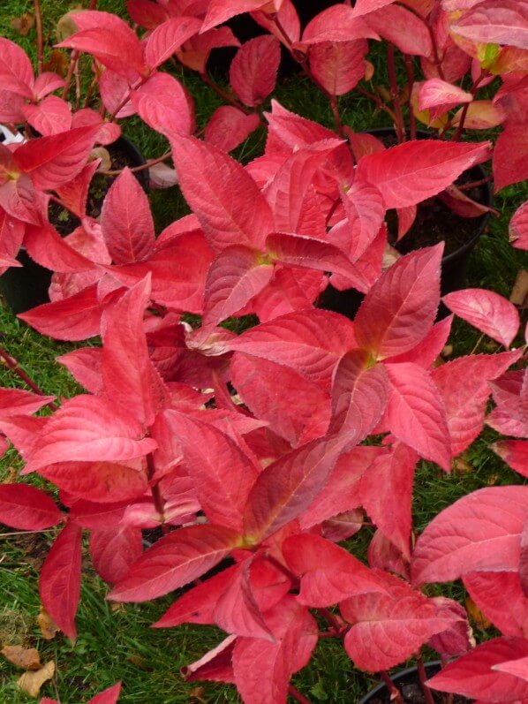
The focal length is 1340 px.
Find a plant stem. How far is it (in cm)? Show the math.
Pixel: (396, 94)
Opposite edges: (388, 44), (402, 141)
Size in the image = √((402 − 388)² + (141 − 44)²) = 98 px
Real size ≈ 10.0 cm
Distance from the camera = focal length × real size / size in the image = 1340 × 10.0 / 98 = 136.7 cm
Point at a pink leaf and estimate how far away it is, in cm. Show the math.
Pixel: (418, 170)
Opposite edges: (358, 177), (486, 152)
Size in the image = √((486 − 358)² + (177 − 152)²) = 130 px
Real size ≈ 9.2 cm
Distance from the camera = focal length × real size / size in the image = 1340 × 9.2 / 130 = 94.8 cm
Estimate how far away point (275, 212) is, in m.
0.892
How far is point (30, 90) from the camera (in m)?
1.251
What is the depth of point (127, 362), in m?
0.844
